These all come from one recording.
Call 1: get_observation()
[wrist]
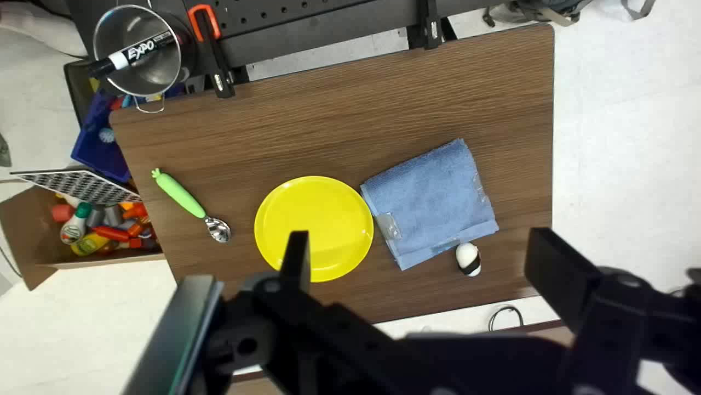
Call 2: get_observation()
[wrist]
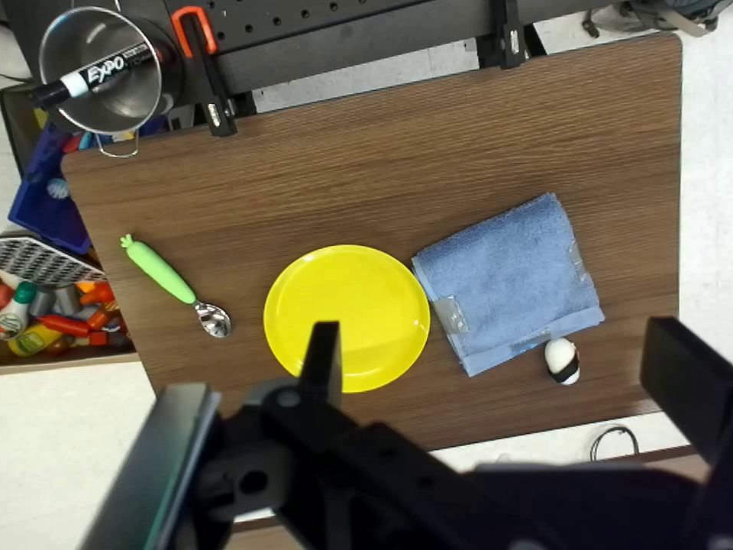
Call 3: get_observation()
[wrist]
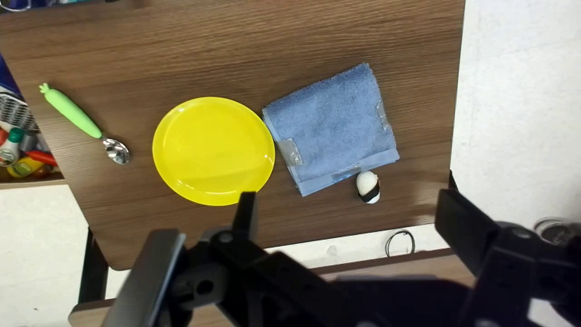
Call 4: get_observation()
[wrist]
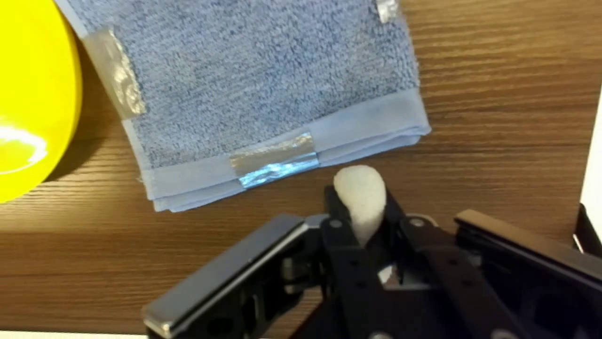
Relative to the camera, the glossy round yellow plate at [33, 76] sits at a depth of 0.215 m.
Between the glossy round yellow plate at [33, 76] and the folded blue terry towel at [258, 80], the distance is 0.146 m.
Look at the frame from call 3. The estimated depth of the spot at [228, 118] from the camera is 0.502 m.
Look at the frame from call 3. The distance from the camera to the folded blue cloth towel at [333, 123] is 0.499 m.
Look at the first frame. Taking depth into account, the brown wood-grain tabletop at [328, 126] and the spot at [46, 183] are 0.909 m apart.
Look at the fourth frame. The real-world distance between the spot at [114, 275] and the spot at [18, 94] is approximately 0.139 m.
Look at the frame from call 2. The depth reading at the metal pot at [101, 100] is 0.546 m.
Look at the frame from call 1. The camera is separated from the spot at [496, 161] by 0.616 m.
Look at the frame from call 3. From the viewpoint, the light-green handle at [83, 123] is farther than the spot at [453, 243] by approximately 0.323 m.
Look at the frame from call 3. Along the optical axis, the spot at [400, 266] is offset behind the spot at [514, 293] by 0.409 m.
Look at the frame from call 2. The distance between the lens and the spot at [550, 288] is 0.608 m.
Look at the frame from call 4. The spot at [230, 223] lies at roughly 0.239 m from the camera.
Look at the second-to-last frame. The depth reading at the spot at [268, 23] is 0.453 m.
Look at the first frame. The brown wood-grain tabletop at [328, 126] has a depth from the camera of 0.586 m.
